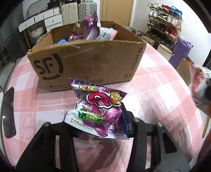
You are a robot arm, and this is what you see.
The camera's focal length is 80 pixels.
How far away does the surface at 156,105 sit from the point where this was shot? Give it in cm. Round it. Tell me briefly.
Seen from the camera, the surface at 156,105 lies at a depth of 15 cm.
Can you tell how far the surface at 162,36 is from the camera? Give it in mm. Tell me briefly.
The surface at 162,36 lies at roughly 1326 mm from the camera.
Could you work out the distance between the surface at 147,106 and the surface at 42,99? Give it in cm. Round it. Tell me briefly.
The surface at 42,99 lies at a distance from the surface at 147,106 of about 23 cm.
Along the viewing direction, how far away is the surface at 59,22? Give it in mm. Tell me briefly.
Relative to the camera, the surface at 59,22 sits at a depth of 1112 mm.
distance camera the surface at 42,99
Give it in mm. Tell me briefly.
Looking through the camera, the surface at 42,99 is about 144 mm away.
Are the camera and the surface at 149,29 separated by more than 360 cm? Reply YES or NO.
NO
